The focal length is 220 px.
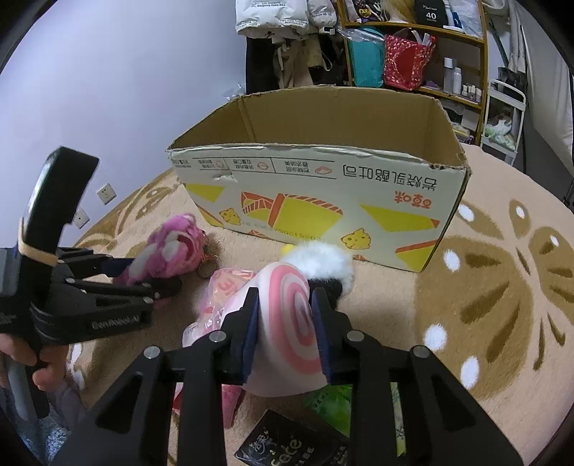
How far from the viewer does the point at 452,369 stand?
0.11m

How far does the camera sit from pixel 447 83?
626 millimetres

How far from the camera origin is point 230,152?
14.6cm

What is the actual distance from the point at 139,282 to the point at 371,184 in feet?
0.64

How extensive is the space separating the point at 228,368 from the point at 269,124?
11.28 inches

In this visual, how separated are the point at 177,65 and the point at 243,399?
1331 millimetres

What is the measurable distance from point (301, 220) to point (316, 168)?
0.06 metres

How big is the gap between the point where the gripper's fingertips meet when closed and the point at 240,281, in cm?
6.2

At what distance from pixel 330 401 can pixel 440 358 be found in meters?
0.09

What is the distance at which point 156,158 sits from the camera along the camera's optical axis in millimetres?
998

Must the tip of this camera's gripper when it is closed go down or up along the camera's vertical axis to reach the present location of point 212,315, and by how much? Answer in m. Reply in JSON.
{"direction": "down", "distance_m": 0.023}

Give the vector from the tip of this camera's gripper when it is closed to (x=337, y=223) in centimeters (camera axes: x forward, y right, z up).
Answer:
(3.6, 3.7, 4.7)

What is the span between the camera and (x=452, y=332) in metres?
0.13

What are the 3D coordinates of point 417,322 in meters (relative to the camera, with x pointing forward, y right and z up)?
(0.144, 0.104, -0.067)

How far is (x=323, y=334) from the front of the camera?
0.268 feet

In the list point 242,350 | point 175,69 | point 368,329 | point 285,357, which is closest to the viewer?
point 242,350

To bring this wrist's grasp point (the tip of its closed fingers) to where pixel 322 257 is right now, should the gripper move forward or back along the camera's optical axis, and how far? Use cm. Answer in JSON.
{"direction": "forward", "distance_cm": 1.9}

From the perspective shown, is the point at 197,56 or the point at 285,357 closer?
the point at 285,357

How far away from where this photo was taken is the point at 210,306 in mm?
162

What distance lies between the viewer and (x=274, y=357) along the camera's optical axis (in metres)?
0.09

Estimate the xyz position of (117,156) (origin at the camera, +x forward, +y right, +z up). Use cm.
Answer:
(83.1, -86.2, 41.4)

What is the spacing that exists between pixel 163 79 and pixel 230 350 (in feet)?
4.17

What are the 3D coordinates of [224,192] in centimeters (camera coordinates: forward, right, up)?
(19.2, -5.6, 4.0)

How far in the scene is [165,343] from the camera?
0.17 m

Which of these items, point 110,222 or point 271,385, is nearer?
point 271,385

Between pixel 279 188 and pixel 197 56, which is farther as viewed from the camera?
pixel 197 56

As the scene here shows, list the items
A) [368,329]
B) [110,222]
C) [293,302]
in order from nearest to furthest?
1. [293,302]
2. [368,329]
3. [110,222]
